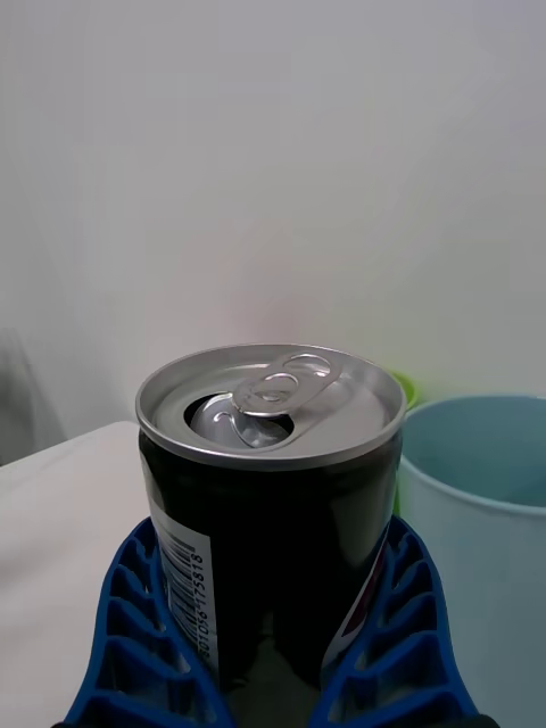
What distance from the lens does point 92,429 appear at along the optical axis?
1.220 m

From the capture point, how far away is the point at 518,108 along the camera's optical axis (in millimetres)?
336

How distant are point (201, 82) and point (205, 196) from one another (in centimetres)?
13.5

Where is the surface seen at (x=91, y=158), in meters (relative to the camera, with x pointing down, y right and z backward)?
(-0.370, -0.313, -0.786)

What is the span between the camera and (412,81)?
1.257ft

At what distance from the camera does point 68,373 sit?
1.218 metres

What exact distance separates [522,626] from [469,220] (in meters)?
0.306

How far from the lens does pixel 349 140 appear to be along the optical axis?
44.0 centimetres

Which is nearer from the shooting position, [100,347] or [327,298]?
[327,298]

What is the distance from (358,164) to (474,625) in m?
0.399

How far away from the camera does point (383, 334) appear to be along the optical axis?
47.9cm

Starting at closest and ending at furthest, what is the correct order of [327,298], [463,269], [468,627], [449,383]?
[468,627] → [463,269] → [449,383] → [327,298]

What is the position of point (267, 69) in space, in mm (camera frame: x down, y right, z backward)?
(-324, -1, -481)

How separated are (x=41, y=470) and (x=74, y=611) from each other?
404mm

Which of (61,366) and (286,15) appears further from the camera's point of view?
(61,366)

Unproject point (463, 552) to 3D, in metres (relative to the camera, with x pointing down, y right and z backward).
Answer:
(0.107, 0.113, -0.257)

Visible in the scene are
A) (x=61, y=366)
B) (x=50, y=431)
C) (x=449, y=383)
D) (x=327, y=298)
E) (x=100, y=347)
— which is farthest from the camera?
(x=50, y=431)

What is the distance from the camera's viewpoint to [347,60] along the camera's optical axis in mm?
417

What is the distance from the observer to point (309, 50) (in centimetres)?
44.0

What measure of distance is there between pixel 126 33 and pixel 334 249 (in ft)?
1.484

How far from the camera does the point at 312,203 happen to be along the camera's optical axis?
493 millimetres

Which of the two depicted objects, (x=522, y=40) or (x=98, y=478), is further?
(x=98, y=478)

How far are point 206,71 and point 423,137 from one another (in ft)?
1.008
